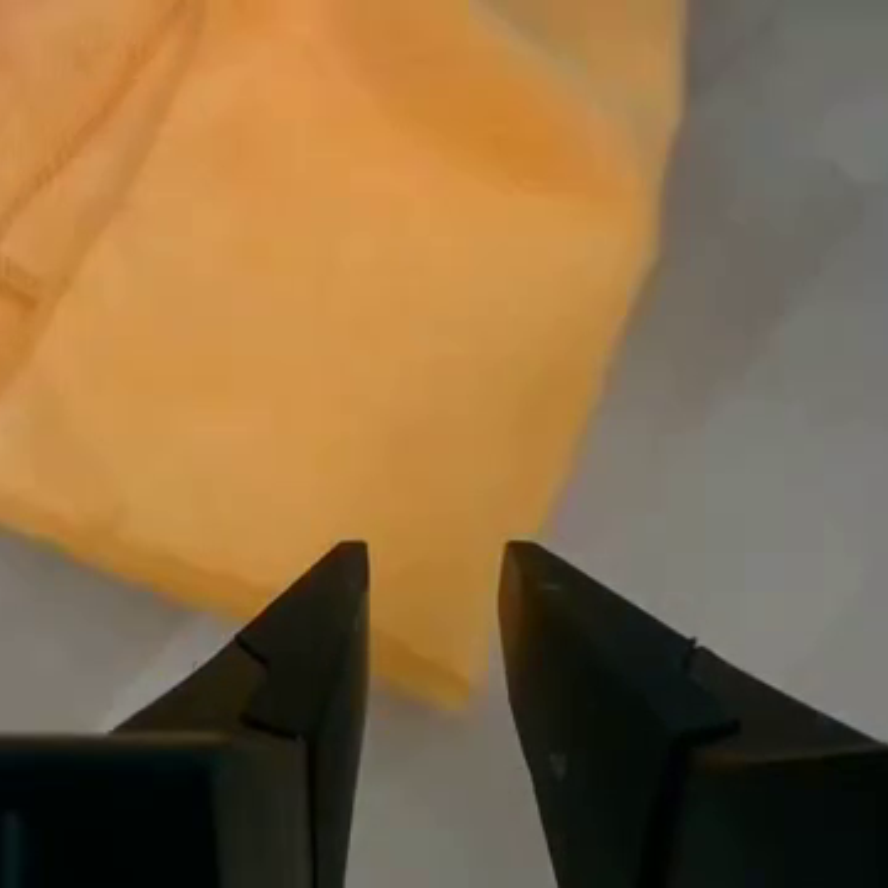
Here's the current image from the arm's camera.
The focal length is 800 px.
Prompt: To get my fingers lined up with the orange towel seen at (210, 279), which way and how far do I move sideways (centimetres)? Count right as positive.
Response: -4.1

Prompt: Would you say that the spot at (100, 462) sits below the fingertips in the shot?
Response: no

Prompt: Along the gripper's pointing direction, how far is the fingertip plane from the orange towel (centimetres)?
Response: 7.4

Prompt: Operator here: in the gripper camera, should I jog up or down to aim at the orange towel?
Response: up

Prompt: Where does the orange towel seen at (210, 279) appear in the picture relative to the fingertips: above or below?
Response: above

